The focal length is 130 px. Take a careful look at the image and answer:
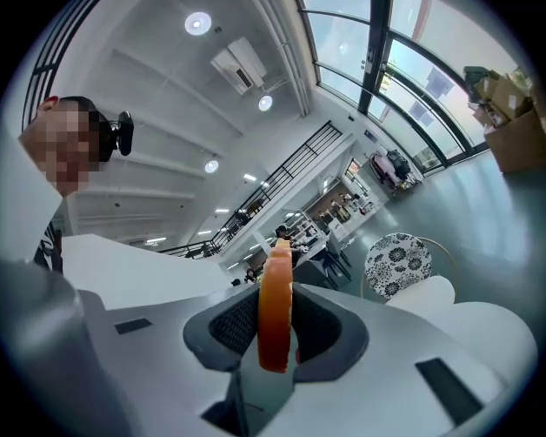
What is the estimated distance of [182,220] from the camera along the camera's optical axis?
6.21 meters

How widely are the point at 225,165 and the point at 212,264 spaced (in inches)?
156.27

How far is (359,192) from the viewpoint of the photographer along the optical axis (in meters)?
5.74

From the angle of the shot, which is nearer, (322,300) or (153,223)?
(322,300)

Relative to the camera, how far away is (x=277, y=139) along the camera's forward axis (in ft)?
15.69

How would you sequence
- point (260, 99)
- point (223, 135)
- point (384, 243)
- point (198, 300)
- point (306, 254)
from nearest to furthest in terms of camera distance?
point (198, 300) < point (384, 243) < point (306, 254) < point (260, 99) < point (223, 135)

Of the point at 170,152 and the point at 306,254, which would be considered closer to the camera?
the point at 306,254

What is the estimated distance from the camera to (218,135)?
4291 mm

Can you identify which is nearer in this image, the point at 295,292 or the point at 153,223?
the point at 295,292

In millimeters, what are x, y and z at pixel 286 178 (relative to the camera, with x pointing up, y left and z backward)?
(1422, -481, -4587)

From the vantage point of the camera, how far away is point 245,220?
18.201 ft

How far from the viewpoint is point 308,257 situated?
2137 mm

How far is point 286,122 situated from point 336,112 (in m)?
1.98

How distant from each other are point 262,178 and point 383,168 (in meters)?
4.28

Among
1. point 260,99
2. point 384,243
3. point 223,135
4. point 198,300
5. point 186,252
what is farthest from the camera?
point 186,252

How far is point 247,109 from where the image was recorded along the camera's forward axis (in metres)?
3.98

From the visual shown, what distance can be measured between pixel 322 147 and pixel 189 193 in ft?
19.45

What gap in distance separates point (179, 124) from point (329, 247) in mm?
5206

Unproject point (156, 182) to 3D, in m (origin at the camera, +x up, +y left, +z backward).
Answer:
(1.353, 4.338, -3.898)

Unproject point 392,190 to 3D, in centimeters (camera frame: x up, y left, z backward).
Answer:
(87.7, -367.5, -316.4)

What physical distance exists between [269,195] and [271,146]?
1983 millimetres

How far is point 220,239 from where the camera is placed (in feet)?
20.04

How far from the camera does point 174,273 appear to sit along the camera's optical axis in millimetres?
2518
